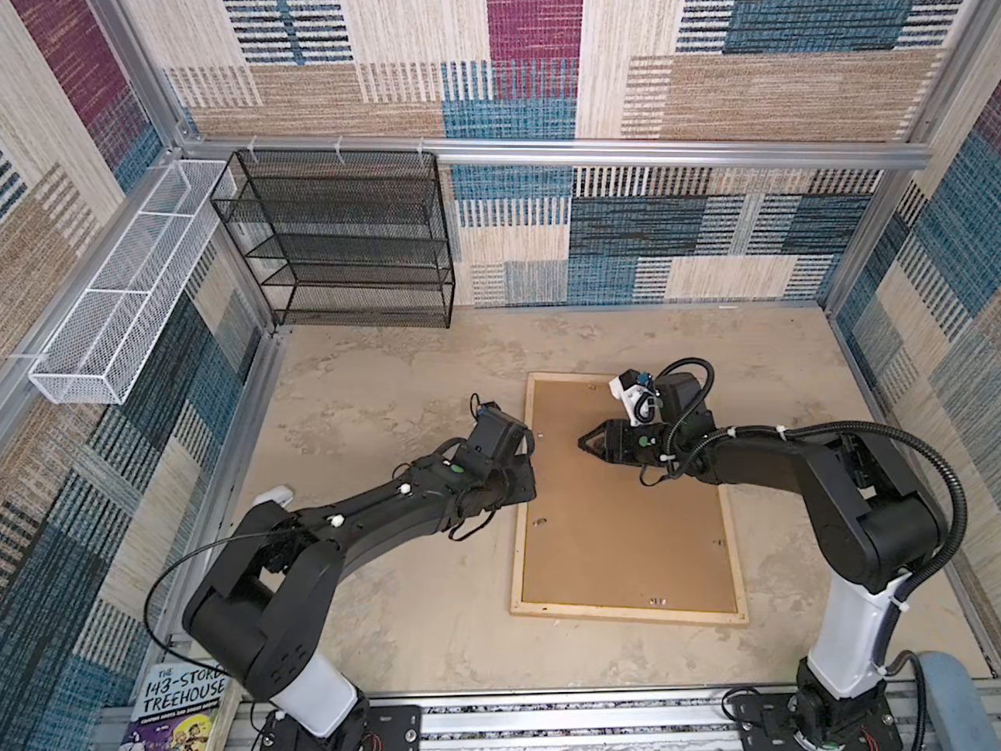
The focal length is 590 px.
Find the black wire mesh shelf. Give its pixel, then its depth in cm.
(328, 238), 112.5 cm
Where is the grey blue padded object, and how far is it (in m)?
(968, 738), 0.716 m
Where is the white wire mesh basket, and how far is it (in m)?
(98, 351), 0.714 m
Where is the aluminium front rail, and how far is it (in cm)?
(985, 750), 70.9 cm
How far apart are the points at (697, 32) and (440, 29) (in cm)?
36.9
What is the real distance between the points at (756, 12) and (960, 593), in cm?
92.3
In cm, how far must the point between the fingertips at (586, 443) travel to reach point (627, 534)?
15.8
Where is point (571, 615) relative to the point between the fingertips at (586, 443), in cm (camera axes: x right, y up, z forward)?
-3.4, -22.9, -13.1
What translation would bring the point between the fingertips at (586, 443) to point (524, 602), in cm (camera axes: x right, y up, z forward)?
-10.1, -21.0, -13.2
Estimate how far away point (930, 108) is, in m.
0.926
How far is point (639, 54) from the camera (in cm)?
87.0
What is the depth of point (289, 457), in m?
1.024
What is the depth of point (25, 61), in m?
0.675
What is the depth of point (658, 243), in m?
1.157
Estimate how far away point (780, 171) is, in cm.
104.6
